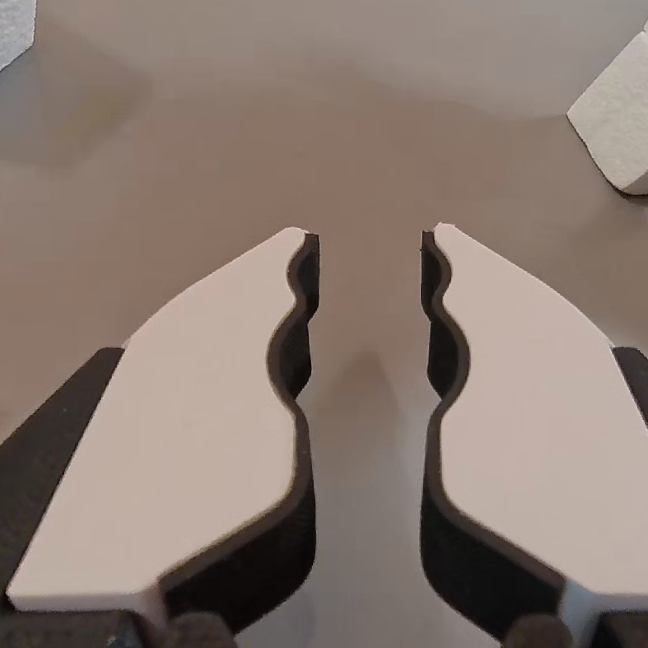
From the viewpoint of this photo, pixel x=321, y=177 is 218 mm away.
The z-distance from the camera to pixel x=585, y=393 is 84 mm.
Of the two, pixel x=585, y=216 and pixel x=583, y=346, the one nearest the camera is pixel x=583, y=346.
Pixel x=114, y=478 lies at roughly 78 mm from the camera.
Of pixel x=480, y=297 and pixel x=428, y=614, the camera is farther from pixel x=428, y=614.
